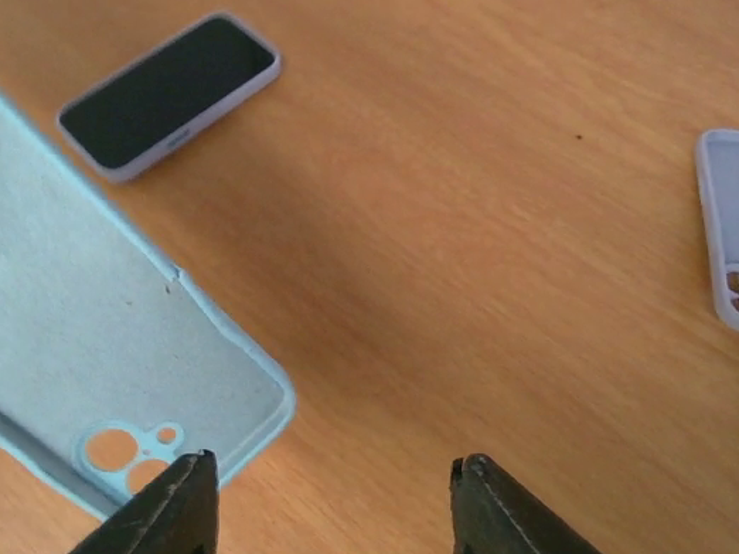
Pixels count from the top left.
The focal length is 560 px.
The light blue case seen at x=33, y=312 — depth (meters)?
Roughly 0.165 m.
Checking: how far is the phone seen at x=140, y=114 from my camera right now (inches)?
Roughly 14.6 in.
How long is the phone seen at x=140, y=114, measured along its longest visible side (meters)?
Roughly 0.150 m.
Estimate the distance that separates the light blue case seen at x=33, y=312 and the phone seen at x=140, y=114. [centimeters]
Roughly 24.4 cm.
